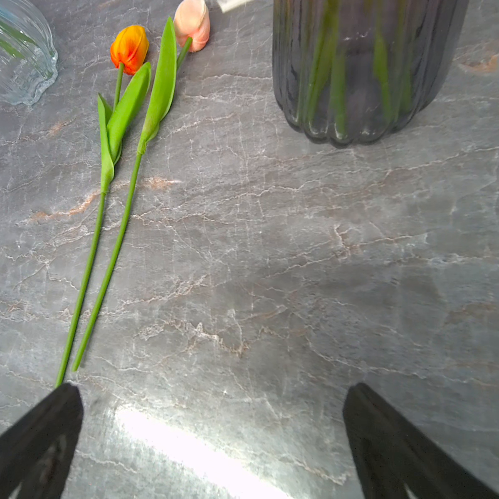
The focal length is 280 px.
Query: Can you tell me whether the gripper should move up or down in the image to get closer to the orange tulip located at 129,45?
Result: up
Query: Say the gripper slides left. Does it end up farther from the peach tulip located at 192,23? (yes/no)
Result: no
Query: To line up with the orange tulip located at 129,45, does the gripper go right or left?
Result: left
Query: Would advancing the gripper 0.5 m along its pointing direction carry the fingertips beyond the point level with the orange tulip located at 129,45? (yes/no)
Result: yes
